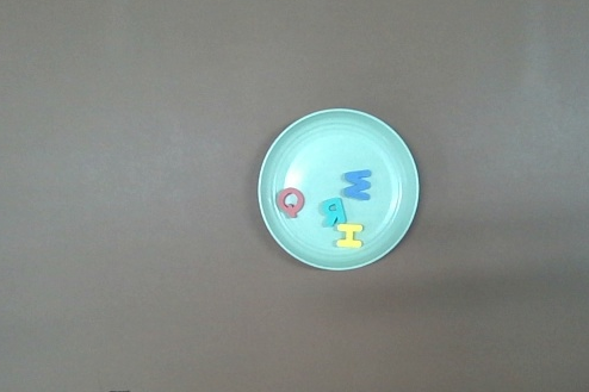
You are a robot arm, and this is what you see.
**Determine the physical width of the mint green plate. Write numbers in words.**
twenty centimetres

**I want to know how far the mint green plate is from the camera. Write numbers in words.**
sixty centimetres

